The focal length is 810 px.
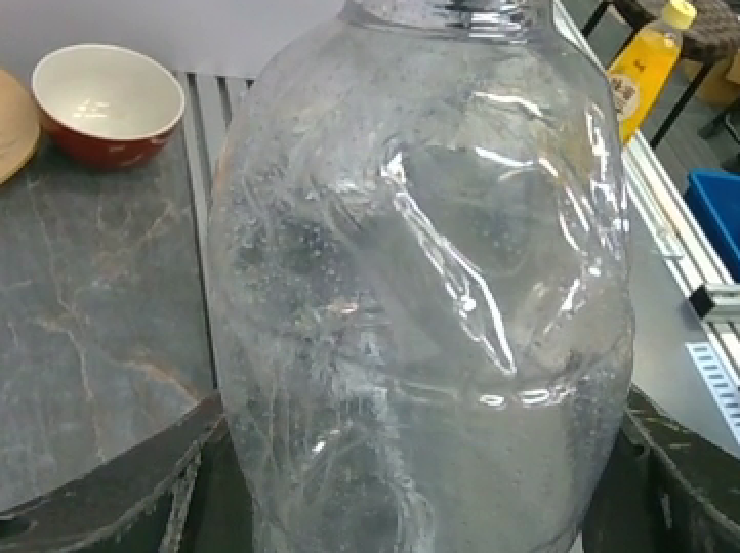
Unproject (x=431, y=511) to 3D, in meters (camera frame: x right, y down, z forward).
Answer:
(0.007, 0.027, 0.091)

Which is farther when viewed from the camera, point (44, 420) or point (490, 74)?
point (44, 420)

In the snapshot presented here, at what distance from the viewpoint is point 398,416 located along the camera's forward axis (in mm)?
88

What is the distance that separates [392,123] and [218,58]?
2.500 ft

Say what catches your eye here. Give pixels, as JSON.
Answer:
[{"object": "colourless clear bottle", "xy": [417, 351]}]

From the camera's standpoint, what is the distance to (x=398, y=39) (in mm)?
90

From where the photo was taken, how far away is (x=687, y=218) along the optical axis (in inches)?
36.79

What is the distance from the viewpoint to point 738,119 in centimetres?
292.2

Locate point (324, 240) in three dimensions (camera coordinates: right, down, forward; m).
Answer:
(-0.005, -0.004, 0.088)

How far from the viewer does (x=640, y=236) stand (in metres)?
0.874

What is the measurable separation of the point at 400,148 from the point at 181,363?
1.747 ft

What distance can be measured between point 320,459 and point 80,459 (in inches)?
18.86

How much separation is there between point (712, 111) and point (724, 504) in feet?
10.379

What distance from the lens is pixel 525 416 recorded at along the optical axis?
8.8 centimetres

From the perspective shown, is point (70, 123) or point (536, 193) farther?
point (70, 123)

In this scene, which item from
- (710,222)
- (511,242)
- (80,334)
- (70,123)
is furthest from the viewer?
(710,222)

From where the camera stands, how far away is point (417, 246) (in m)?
0.085

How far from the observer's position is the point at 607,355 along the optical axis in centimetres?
9.4
